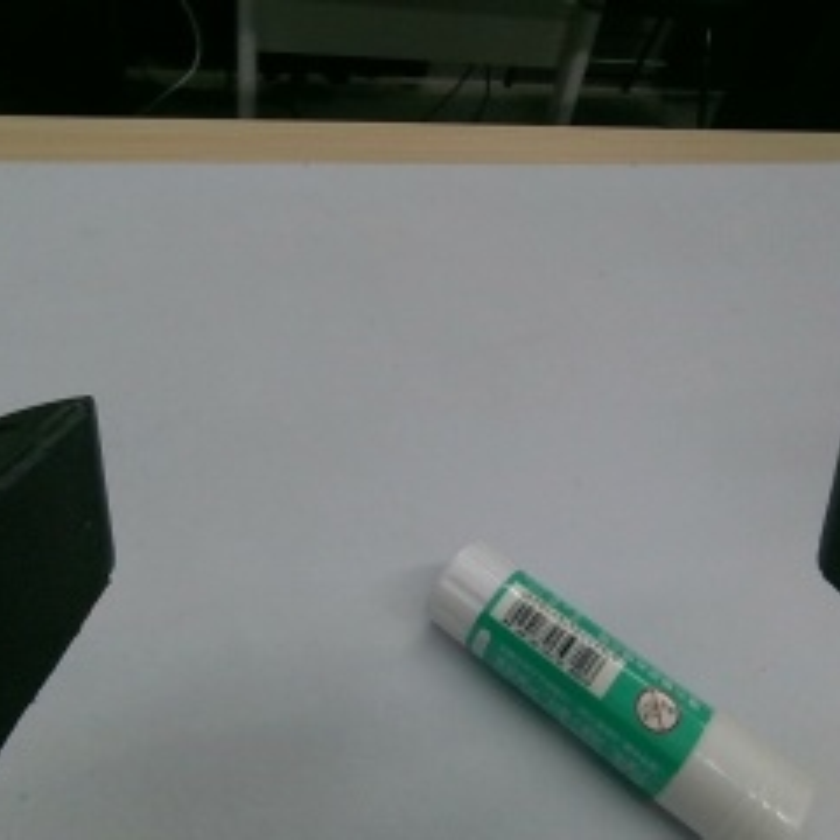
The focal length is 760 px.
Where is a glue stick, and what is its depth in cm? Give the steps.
Position in the image: (740, 796)
Endpoints: (590, 743), (649, 665)
Apparent span = √((649 - 590)² + (743 - 665)²) = 98 px
True span ≈ 2.4 cm
Depth = focal length × true span / apparent span = 760 × 2.4 / 98 = 18.6 cm
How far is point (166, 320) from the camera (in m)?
0.289
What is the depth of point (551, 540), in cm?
24.1
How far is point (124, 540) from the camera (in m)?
0.217
